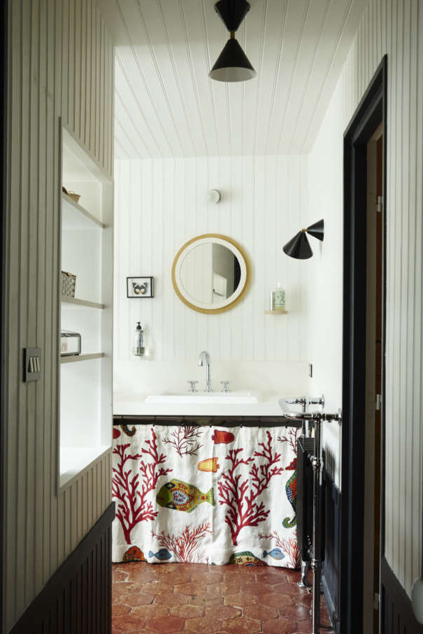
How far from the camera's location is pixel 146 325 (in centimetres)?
404

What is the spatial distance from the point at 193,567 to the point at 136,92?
2745 mm

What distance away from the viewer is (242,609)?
2694 millimetres

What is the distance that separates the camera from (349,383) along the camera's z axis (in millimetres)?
2400

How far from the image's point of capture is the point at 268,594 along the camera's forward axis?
9.39ft

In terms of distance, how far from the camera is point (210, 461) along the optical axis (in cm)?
323

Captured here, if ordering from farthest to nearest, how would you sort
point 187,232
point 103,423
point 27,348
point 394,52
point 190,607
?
point 187,232
point 190,607
point 103,423
point 394,52
point 27,348

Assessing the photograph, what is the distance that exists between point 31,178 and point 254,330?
270 centimetres

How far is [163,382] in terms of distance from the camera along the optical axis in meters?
3.99

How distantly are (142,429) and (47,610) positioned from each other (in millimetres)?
1747

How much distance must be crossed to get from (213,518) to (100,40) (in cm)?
260

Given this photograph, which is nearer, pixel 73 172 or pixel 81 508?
pixel 81 508

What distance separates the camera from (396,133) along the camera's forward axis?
1.58 m

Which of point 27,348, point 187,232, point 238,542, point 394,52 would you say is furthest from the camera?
point 187,232

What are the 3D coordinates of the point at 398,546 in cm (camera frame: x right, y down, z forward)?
(53, 66, 151)

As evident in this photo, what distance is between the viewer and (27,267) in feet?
4.59

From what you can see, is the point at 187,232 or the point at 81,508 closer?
the point at 81,508

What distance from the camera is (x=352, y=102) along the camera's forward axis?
7.77ft

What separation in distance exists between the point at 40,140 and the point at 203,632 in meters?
2.24

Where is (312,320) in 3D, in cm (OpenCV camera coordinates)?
(70, 3, 374)

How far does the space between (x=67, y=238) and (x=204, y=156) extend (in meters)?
2.05

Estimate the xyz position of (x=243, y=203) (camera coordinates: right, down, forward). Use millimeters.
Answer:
(240, -847, 4022)
